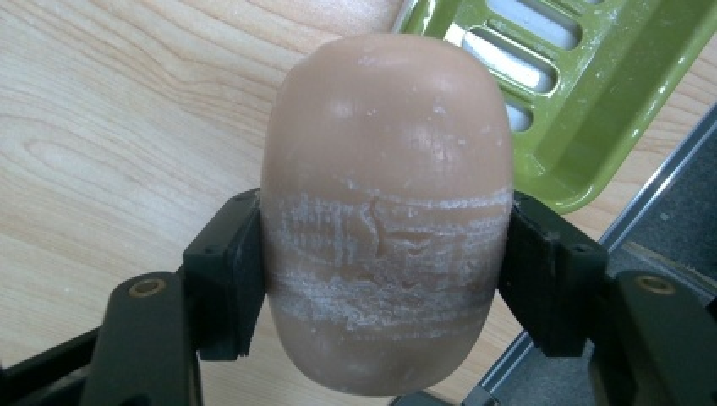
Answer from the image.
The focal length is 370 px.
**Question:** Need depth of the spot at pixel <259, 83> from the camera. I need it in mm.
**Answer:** 149

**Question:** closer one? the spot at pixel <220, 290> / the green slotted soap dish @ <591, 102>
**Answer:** spot at pixel <220, 290>

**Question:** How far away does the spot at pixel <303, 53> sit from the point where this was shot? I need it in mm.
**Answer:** 146

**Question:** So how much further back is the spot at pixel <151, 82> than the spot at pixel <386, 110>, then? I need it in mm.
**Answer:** 84

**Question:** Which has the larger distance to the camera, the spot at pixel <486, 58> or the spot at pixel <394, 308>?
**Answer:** spot at pixel <486, 58>

